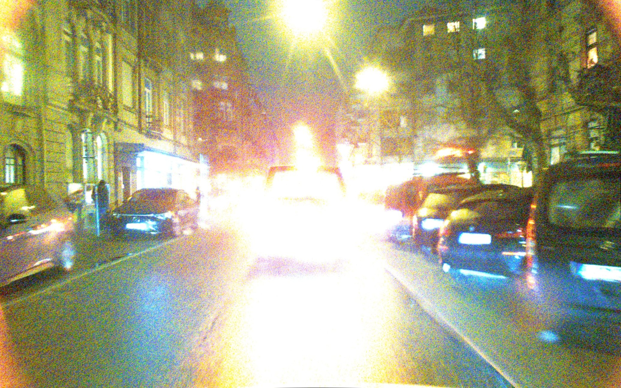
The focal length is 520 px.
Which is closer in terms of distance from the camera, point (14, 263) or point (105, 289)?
point (14, 263)

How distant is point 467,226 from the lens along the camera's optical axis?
7.83 meters

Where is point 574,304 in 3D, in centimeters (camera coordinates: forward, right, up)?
(478, 237, -99)

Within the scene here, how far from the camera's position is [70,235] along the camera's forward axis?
30.6 feet

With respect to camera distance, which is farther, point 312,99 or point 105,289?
point 312,99

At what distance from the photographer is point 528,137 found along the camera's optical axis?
2044cm

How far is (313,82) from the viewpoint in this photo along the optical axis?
86.1 feet

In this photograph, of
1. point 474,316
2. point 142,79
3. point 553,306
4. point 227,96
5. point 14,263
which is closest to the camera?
point 553,306

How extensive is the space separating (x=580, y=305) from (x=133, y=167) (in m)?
22.4

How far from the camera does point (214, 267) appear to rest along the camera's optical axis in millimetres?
10291

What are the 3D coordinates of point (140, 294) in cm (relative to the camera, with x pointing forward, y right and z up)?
(763, -255, -144)

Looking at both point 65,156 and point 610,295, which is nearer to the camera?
point 610,295

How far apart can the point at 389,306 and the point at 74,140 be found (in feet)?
51.6

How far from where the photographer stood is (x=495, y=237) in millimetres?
7494

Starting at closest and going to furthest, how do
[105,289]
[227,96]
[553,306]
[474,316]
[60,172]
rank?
[553,306] < [474,316] < [105,289] < [60,172] < [227,96]

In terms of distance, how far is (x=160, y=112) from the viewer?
29.6m

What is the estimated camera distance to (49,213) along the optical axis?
8.83 metres

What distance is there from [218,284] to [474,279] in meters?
4.05

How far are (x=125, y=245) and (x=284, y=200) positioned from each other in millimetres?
7567

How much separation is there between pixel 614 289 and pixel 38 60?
16546mm

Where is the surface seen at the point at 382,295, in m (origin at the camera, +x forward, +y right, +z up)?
(7.69, 0.98, -1.47)

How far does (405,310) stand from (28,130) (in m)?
13.3

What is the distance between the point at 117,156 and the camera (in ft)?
73.6
